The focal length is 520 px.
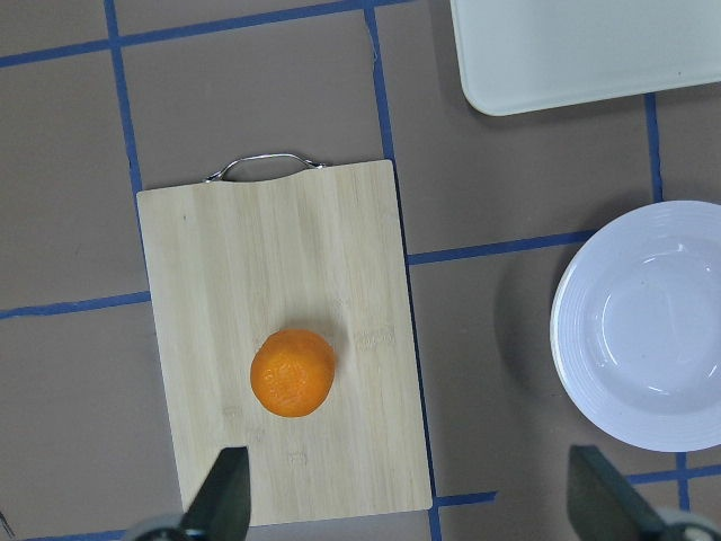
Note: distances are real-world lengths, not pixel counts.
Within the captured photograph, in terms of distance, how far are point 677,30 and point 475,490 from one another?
465mm

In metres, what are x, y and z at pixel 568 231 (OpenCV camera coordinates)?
(0.191, -0.038, 0.488)

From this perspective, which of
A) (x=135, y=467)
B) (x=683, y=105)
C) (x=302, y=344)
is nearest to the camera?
(x=302, y=344)

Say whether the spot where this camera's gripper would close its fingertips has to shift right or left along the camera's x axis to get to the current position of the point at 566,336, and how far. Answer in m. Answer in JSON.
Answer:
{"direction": "right", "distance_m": 0.167}

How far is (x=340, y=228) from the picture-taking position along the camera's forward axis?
0.488 meters

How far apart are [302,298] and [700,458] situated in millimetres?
412

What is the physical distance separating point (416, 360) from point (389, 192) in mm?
162

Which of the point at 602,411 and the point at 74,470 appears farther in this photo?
the point at 74,470

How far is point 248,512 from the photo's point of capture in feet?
0.486

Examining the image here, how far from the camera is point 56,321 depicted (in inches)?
20.16

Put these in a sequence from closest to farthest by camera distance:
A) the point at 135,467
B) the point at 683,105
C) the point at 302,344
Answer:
the point at 302,344 → the point at 683,105 → the point at 135,467

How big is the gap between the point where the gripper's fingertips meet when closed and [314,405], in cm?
28.7

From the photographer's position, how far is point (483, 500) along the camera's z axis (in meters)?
0.510

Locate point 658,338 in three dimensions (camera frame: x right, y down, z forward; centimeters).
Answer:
(27.6, 6.2, 48.8)

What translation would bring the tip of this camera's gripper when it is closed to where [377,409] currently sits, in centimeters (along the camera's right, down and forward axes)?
(0.1, 7.4, 34.1)

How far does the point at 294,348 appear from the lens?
43.6 cm

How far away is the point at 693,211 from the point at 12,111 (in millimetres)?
631

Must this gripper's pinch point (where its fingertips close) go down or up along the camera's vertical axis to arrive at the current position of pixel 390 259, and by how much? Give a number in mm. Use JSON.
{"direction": "up", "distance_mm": 70}

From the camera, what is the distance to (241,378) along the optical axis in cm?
50.3

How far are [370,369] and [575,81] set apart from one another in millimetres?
325

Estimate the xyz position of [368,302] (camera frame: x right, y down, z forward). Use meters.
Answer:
(0.005, 0.028, 0.493)

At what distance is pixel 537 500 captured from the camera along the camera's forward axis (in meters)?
0.508

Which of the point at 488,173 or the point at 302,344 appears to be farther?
the point at 488,173

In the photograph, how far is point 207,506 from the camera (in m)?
0.116

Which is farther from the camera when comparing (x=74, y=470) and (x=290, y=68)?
(x=74, y=470)

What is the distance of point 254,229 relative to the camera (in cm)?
49.1

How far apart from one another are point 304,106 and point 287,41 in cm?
6.1
